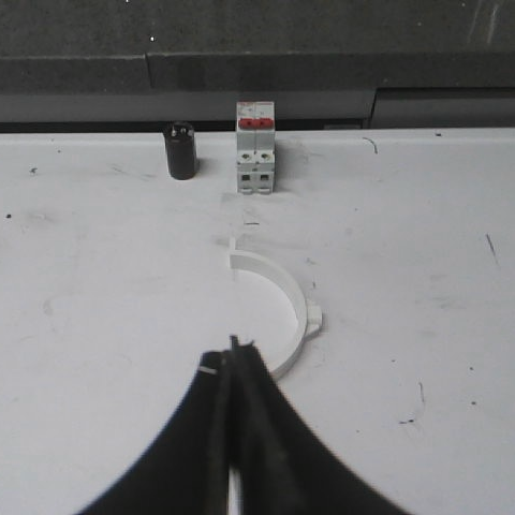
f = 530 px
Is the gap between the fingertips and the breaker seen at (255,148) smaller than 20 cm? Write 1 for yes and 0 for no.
0
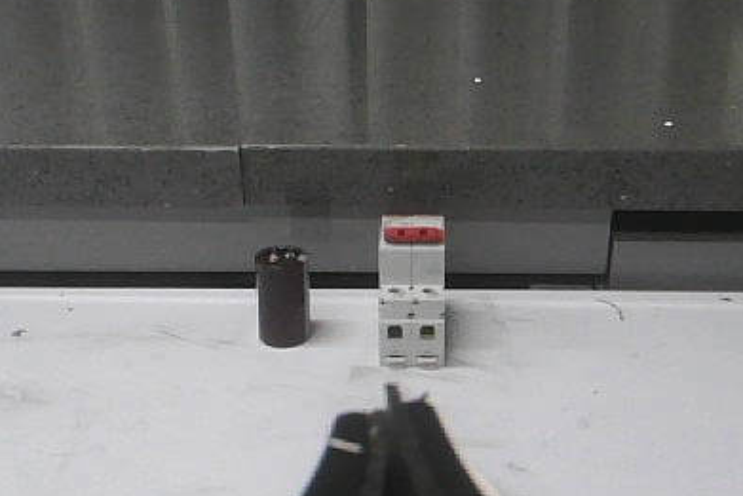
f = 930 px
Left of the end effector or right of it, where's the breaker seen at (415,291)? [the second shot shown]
right
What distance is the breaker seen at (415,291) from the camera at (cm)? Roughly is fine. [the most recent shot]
50 cm
